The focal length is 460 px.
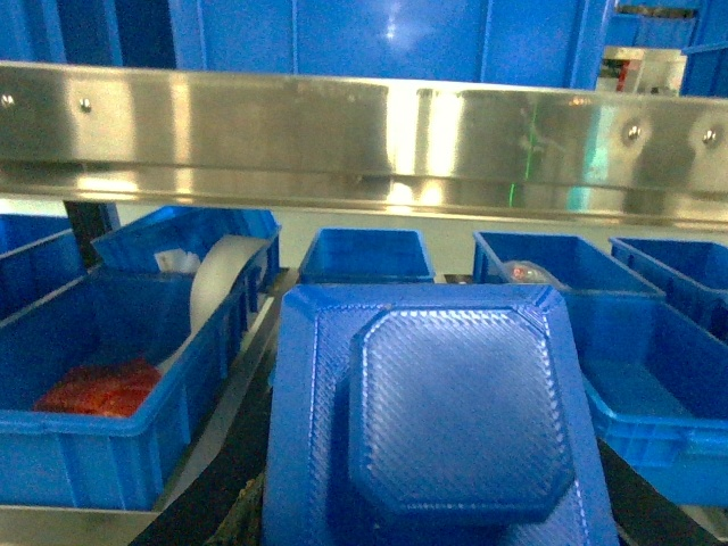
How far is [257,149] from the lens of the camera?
336 mm

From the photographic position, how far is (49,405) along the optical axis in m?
0.78

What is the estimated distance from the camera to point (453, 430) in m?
0.06

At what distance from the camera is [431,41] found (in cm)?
32.8

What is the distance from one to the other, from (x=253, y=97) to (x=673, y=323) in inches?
37.99

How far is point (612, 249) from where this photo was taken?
4.500ft

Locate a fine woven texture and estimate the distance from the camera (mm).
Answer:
(456, 425), 61 mm

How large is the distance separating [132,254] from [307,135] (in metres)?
0.83

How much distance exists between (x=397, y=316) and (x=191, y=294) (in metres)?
0.98

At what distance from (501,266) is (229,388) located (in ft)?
2.22

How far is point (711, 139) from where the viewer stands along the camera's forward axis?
1.115 feet

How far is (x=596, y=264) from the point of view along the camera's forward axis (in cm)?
129.3

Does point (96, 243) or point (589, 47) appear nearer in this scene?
point (589, 47)

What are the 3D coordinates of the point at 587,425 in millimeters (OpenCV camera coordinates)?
(30, 20, 64)

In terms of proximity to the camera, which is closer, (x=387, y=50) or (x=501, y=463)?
(x=501, y=463)

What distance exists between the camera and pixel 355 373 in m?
0.06

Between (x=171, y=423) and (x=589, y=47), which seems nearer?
(x=589, y=47)

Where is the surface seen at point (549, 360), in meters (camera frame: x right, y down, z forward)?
(0.025, 0.011, 0.065)
